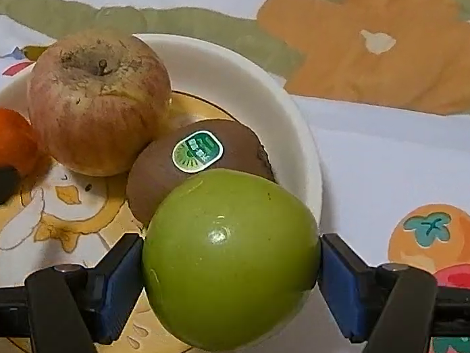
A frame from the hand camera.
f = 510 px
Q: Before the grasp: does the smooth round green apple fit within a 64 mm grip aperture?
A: yes
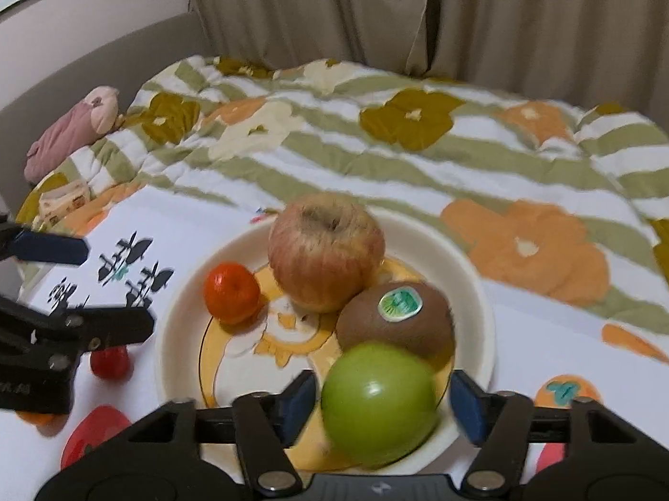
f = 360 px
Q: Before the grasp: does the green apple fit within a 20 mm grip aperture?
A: no
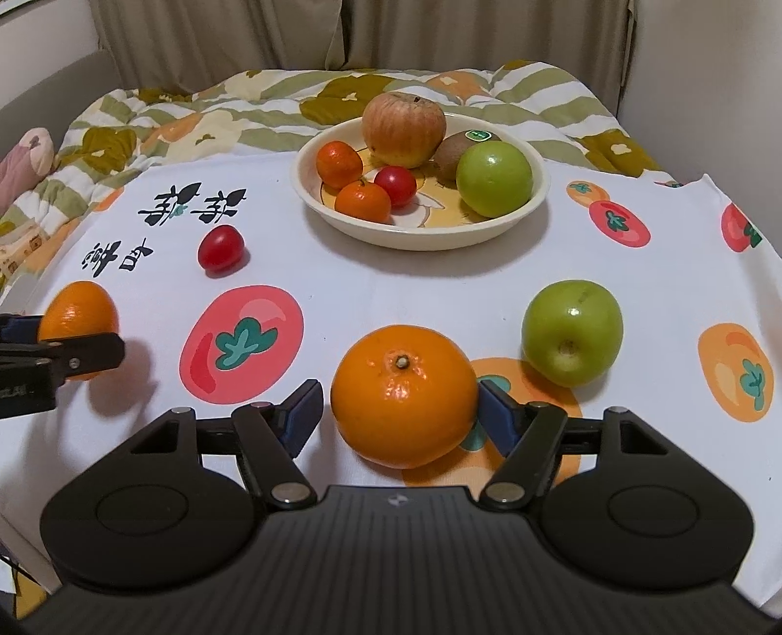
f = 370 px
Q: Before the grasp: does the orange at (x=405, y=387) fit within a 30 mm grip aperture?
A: no
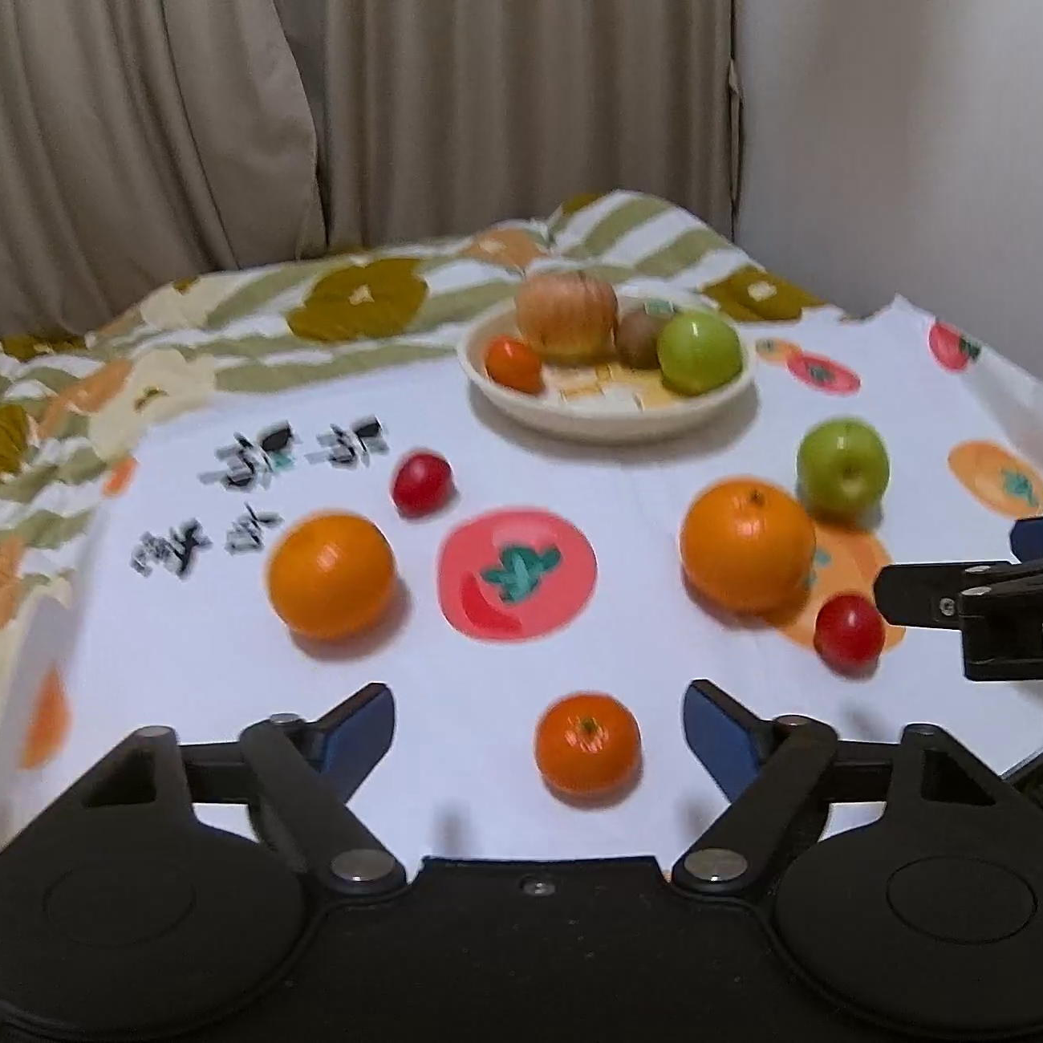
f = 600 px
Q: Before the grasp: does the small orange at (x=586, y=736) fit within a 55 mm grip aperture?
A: yes
